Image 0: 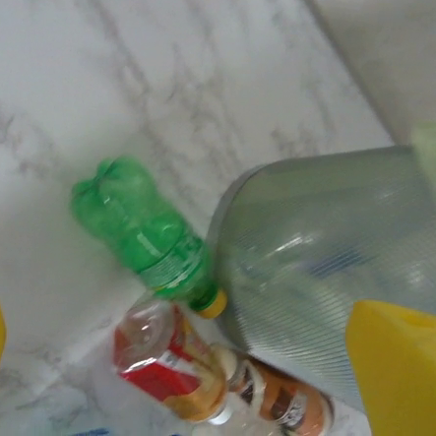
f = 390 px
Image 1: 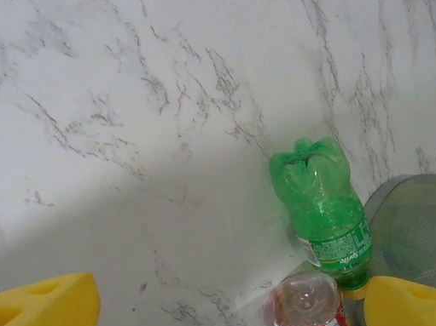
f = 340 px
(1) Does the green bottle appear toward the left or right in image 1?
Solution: right
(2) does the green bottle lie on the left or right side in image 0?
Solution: left
